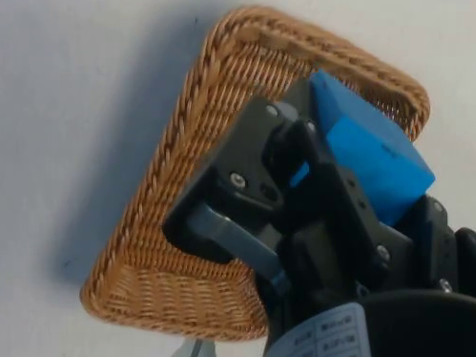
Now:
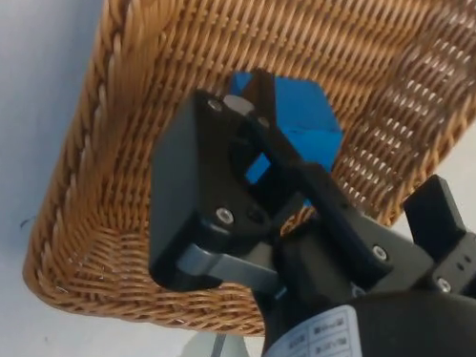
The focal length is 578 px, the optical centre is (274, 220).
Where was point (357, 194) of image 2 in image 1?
hidden
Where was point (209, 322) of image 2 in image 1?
[198, 331]
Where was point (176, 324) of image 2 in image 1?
[175, 333]
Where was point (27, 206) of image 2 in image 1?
[73, 250]
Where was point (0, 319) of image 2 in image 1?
[35, 336]
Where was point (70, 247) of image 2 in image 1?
[109, 277]
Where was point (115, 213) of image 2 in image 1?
[136, 255]
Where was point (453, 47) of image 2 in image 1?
hidden
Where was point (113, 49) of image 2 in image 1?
[165, 155]
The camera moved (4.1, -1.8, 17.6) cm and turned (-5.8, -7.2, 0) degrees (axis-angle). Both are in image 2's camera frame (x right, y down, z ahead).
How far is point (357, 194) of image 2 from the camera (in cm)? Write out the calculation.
Match in image 1: hidden, so can't triangulate
Estimated depth ≈ 35.6 cm
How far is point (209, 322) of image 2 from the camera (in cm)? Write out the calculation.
Match in image 1: (198, 331)
Lens distortion: small
Corrected for the turn = (198, 331) rotated by (5.8, 7.2, 0) degrees = (272, 271)
Disparity in x = 272 - 209 = 63 px
Pixels from centre = 272 - 274 = -2 px
Depth = (focal length * move right - pixels from centre * move ahead) / disparity = (578 * 4.1 - (-2) * 17.6) / 63 = (2369.8 - (-35.2)) / 63 = 2405 / 63 = 38.2 cm
